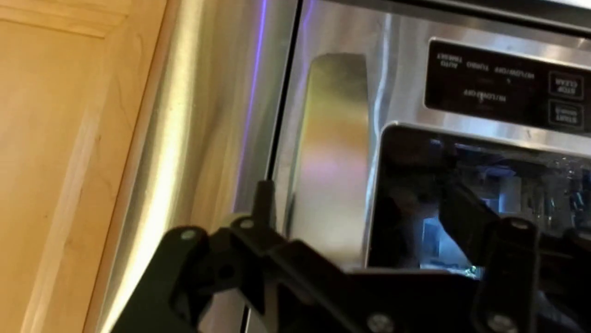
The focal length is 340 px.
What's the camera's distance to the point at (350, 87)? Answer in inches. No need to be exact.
7 in.

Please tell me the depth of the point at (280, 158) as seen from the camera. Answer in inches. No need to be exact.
8 in.

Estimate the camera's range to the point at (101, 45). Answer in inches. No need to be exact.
11 in.

